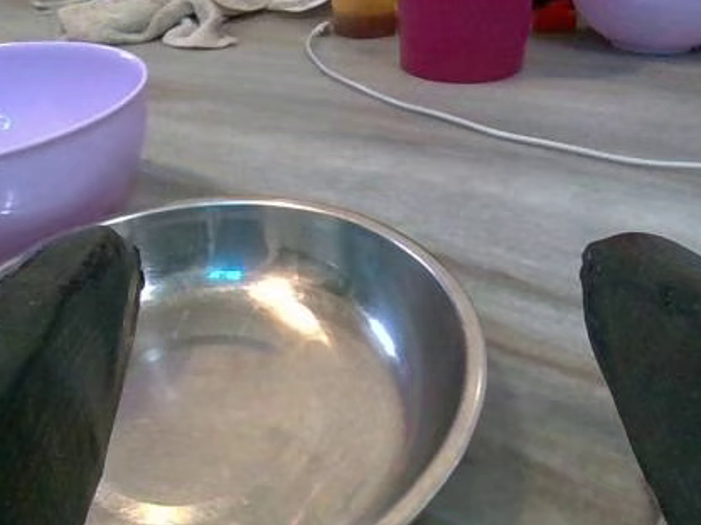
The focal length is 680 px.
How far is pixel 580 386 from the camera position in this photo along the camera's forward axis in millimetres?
200

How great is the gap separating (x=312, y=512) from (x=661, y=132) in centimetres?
29.2

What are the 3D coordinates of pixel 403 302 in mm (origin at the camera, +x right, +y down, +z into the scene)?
(16, 11, 204)

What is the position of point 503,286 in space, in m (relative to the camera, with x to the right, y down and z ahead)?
(0.055, 0.008, 0.244)

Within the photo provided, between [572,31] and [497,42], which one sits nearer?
[497,42]

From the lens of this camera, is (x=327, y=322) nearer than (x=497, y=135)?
Yes

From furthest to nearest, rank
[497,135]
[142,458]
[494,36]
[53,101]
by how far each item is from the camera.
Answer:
[494,36]
[497,135]
[53,101]
[142,458]

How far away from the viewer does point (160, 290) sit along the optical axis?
0.23 meters

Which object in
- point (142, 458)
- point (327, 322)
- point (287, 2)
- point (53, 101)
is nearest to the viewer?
point (142, 458)

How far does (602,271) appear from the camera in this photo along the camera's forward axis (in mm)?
93

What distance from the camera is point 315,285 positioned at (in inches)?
8.95

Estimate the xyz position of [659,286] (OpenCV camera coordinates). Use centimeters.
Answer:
(3.6, 0.3, 7.8)

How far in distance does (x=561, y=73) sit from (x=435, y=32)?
0.09 m

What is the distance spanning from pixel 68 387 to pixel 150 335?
157mm

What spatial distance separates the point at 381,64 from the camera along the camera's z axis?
47.4 cm

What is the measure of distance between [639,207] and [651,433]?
0.23 meters

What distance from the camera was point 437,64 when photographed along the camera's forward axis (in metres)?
0.43

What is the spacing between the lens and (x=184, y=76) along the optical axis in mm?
472

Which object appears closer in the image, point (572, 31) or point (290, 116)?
point (290, 116)

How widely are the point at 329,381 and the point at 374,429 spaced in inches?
1.00

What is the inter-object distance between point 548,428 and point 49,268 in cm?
14.8

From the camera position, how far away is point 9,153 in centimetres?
21.4

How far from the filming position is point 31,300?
0.234 ft
